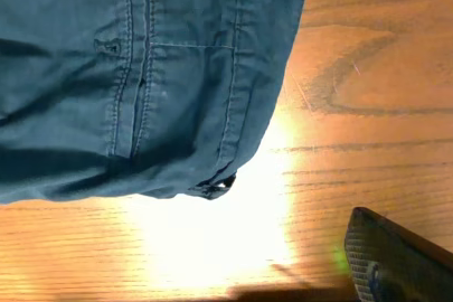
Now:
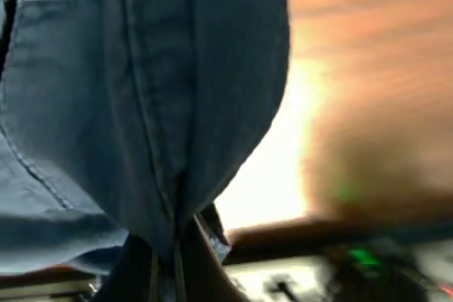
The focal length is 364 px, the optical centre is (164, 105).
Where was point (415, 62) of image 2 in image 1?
[451, 169]
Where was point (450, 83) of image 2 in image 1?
out of view
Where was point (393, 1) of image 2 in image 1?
[447, 115]
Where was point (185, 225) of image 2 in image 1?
on the gripper
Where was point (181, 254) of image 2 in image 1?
on the gripper
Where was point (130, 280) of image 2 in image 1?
on the gripper
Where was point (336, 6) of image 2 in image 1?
[395, 110]
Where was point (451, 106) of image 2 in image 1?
out of view
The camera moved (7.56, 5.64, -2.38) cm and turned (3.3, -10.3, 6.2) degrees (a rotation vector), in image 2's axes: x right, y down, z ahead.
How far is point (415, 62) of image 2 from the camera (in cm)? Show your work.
In image 1: (451, 169)
Lens distortion: too large to triangulate
Depth by eye ≈ 21.4 cm
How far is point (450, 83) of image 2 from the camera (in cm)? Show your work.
In image 1: out of view, so can't triangulate
Depth by eye ≈ 21.3 cm
